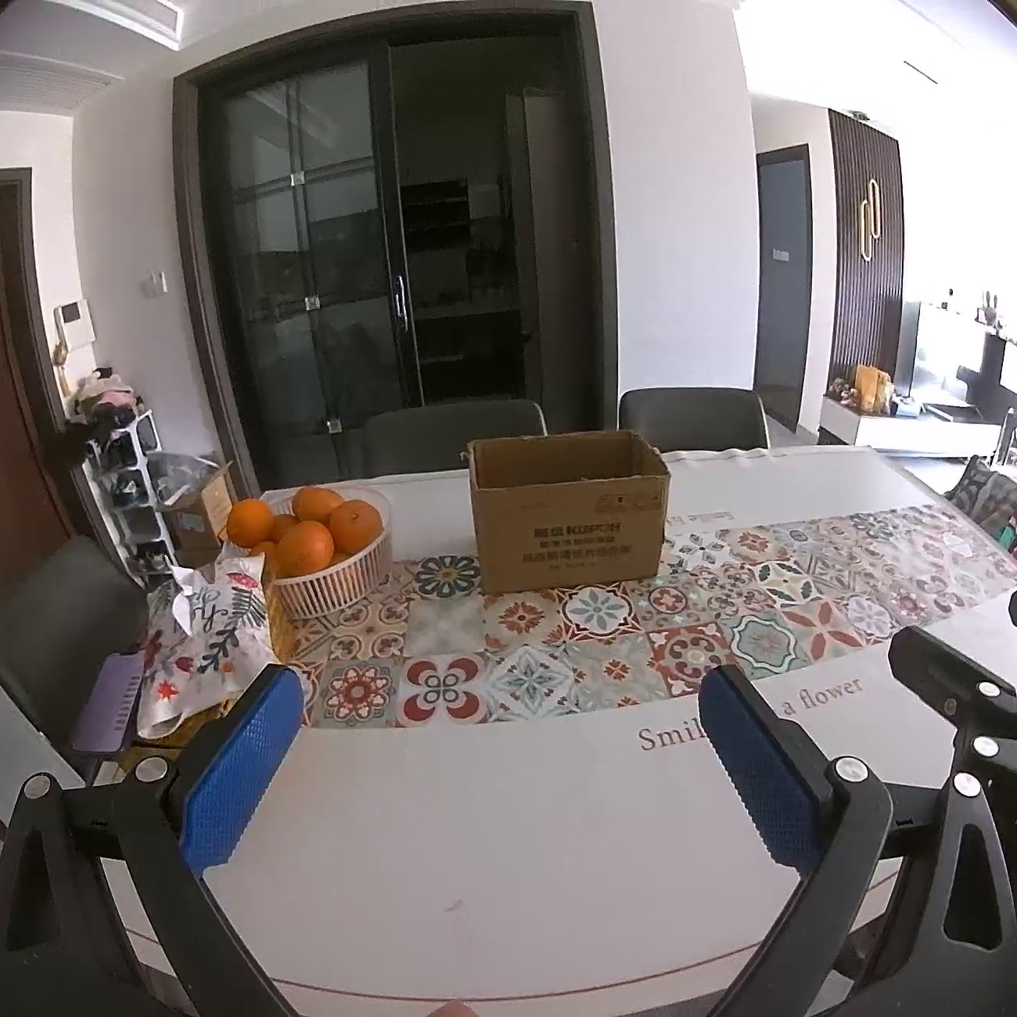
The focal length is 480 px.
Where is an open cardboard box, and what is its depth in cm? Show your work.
Pixel: (566, 511)
Edge pixels: (473, 517), (668, 499)
Span in pixels = √((668 − 473)² + (517 − 499)²) = 196 px
Actual span ≈ 23.0 cm
Distance from the camera = focal length × actual span ÷ span in pixels = 480 × 23.0 ÷ 196 = 56.3 cm
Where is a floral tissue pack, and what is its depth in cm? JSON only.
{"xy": [209, 650], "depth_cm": 33.9}
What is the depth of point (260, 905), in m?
0.272
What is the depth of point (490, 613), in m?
0.580
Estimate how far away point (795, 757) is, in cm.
7.1
